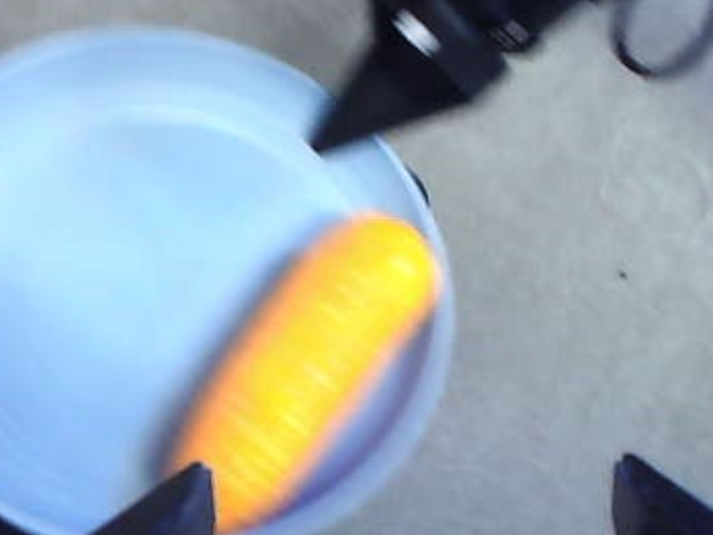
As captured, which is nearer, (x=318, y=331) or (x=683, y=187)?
(x=318, y=331)

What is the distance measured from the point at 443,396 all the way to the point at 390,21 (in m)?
0.174

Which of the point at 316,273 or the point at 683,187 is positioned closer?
the point at 316,273

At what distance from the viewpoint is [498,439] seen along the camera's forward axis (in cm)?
42.5

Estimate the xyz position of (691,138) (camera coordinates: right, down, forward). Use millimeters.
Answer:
(192, -74, 523)

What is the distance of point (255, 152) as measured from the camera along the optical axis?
0.426m

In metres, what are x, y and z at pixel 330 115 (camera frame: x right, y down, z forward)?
(-0.011, -0.064, 0.393)

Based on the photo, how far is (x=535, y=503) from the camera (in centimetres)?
41.4

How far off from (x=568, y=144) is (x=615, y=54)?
77 millimetres

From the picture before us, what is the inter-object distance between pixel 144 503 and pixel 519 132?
42.3 cm

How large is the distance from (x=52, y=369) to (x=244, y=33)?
8.60 inches

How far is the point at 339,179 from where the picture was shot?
1.400 feet

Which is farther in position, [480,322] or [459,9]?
[480,322]

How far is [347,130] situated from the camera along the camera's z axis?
15.24 inches

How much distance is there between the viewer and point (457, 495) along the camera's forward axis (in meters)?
0.409

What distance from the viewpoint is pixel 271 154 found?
0.428 metres

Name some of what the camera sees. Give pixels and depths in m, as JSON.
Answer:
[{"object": "plate", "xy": [56, 240], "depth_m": 0.385}]

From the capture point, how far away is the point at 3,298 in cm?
37.5
